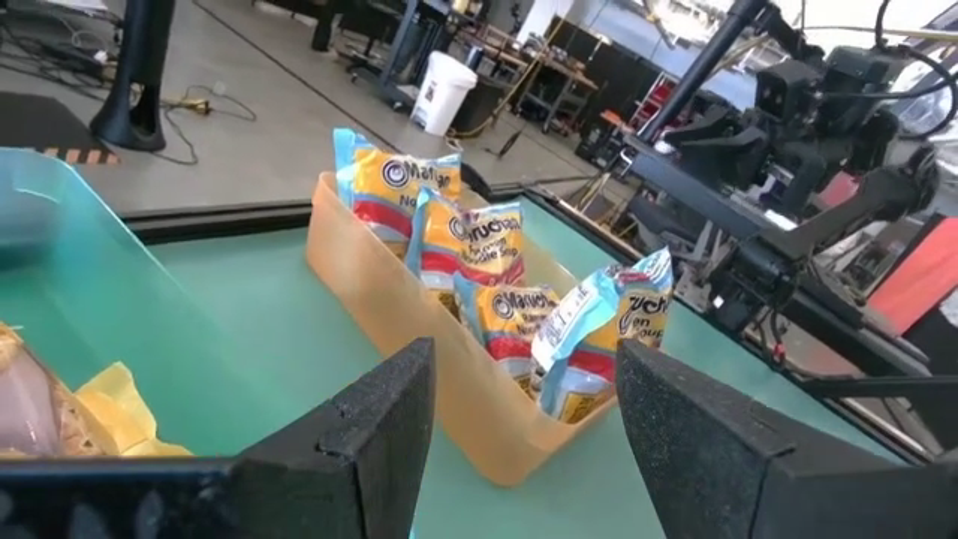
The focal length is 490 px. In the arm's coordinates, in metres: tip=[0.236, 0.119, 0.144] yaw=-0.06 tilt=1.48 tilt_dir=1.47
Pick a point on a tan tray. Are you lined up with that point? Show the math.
Tan tray: at (451, 393)
Spot straight below the gripper: below the picture
Gap right in the picture ≈ 0.030 m
Gap up in the picture ≈ 0.139 m
Picture right, in the arm's axes = (cos(yaw), sin(yaw)) = (cos(-0.06), sin(-0.06)) = (0.998, -0.060)
Picture up, in the arm's axes = (-sin(yaw), cos(yaw)) = (0.060, 0.998)
Move = gap right × picture right + gap up × picture up = 0.030 × (0.998, -0.060) + 0.139 × (0.060, 0.998) = (0.038, 0.137) m
Target = tip + move = (0.236, 0.119) + (0.038, 0.137) = (0.274, 0.256) m
Length of the move = √(0.038² + 0.137²) = 0.142 m
Lined up (within 0.02 m)? 0.142 ≥ 0.02, so no
